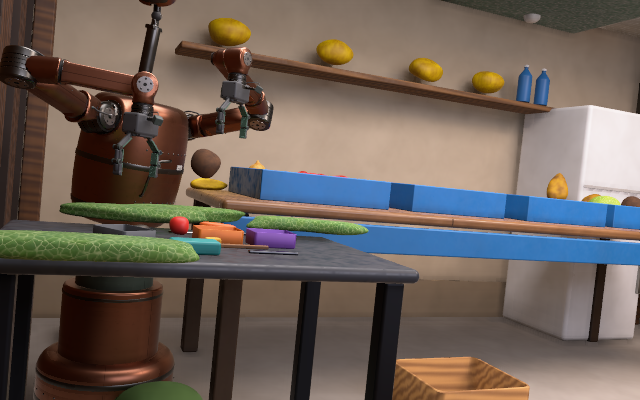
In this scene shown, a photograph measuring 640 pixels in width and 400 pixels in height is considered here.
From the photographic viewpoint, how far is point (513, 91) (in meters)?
4.515

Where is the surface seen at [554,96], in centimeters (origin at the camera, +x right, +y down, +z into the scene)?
(191.5, -84.5, 467.5)

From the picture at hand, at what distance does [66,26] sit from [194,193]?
138.7cm

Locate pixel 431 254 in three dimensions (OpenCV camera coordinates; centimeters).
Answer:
(49.3, 24.1, 253.2)

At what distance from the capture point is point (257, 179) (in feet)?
8.056

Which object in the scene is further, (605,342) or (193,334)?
(605,342)

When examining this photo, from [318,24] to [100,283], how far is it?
7.927 ft

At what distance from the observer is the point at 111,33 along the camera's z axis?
132.92 inches

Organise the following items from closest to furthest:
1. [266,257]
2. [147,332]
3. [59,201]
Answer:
[266,257], [147,332], [59,201]

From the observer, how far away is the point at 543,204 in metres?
2.959

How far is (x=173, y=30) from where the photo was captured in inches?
138.10

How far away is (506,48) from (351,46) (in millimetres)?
1336

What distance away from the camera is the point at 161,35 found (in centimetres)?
348.3

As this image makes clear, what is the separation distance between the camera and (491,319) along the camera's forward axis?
446.6cm

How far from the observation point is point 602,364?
11.513 feet

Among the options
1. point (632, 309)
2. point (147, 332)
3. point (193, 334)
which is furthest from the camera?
point (632, 309)

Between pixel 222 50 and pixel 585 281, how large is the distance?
3.186 m

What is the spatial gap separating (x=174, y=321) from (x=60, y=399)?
57.60 inches

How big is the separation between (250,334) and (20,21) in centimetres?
205.0

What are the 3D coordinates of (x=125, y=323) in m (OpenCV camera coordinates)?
(-0.728, 0.462, 2.141)

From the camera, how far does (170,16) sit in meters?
3.495

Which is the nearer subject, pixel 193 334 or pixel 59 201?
pixel 193 334

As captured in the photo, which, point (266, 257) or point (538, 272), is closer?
point (266, 257)
